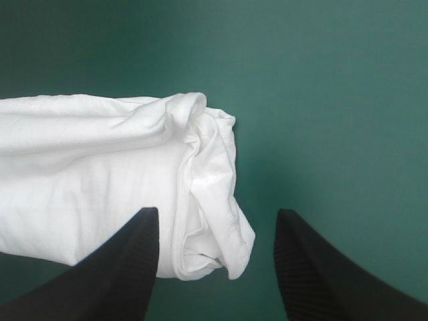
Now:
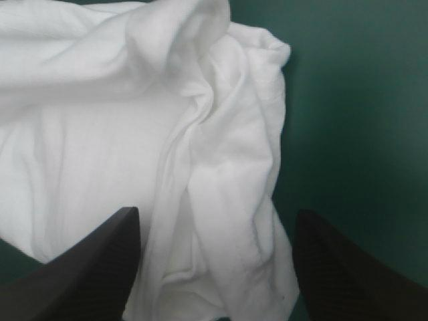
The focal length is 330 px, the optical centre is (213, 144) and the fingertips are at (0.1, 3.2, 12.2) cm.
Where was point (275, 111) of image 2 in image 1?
[231, 149]
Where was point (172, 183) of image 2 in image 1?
[184, 187]
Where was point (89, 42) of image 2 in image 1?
[137, 117]
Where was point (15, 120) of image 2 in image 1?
[62, 170]
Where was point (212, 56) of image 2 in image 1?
[198, 123]
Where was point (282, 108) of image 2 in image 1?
[234, 147]
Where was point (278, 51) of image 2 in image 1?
[230, 119]
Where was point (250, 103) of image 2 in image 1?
[220, 144]
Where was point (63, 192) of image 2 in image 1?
[114, 206]
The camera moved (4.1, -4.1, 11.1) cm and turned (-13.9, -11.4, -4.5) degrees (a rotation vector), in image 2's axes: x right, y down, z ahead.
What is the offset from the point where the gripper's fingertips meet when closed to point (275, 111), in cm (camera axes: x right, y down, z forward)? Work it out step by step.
Match in image 1: (231, 149)
Lens distortion: small
Without the rotation = (231, 149) rotated by (13.9, 11.4, 4.5) degrees = (303, 70)
Disparity in y = 70 − 111 = -41 px
Pixels from centre = 70 − 144 = -74 px
Depth = (focal length × move down − pixels from centre × move ahead) ÷ disparity = (330 × (-4.1) − (-74) × 11.1) ÷ (-41) = (-1353 − (-821.4)) ÷ (-41) = -531.6 ÷ (-41) = 13.0 cm
Right of the camera = (x − centre x) × depth ÷ focal length = (275 − 213) × 13.0 ÷ 330 = 2.4 cm
Down from the camera = (y − centre y) × depth ÷ focal length = (111 − 144) × 13.0 ÷ 330 = -1.3 cm
From the fingertips = (right, down, depth) − fingertips = (2.4, -1.3, 13.0) − (0.1, 3.2, 12.2) = (2.3, -4.5, 0.8) cm
Between the fingers? no
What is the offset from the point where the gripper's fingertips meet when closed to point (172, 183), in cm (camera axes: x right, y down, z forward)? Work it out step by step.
Match in image 1: (184, 187)
Lens distortion: small
Without the rotation = (184, 187) rotated by (13.9, 11.4, 4.5) degrees = (250, 107)
Disparity in x = 250 − 172 = 78 px
Pixels from centre = 250 − 213 = 37 px
Depth = (focal length × move right − pixels from centre × move ahead) ÷ disparity = (330 × 4.1 − 37 × 11.1) ÷ 78 = (1353 − 410.7) ÷ 78 = 942.3 ÷ 78 = 12.1 cm
Right of the camera = (x − centre x) × depth ÷ focal length = (172 − 213) × 12.1 ÷ 330 = -1.5 cm
Down from the camera = (y − centre y) × depth ÷ focal length = (183 − 144) × 12.1 ÷ 330 = 1.4 cm
From the fingertips = (right, down, depth) − fingertips = (-1.5, 1.4, 12.1) − (0.1, 3.2, 12.2) = (-1.6, -1.8, -0.1) cm
Between the fingers? maybe
